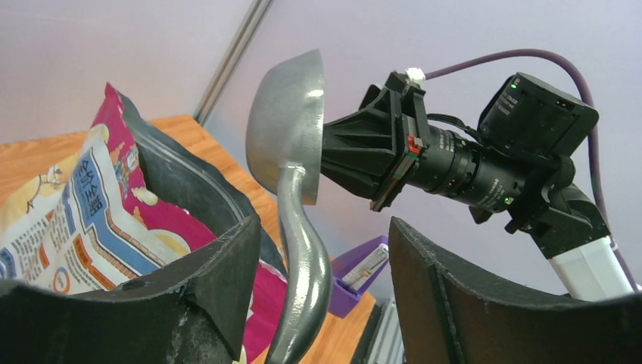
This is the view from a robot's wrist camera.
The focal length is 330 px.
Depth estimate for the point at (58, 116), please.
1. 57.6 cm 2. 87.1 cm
1

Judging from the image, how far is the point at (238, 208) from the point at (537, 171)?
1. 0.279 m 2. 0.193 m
1

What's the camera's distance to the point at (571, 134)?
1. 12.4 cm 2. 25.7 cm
2

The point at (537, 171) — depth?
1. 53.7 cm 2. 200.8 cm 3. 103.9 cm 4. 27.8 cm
4

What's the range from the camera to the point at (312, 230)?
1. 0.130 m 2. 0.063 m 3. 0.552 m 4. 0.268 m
1

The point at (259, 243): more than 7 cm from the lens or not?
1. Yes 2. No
1

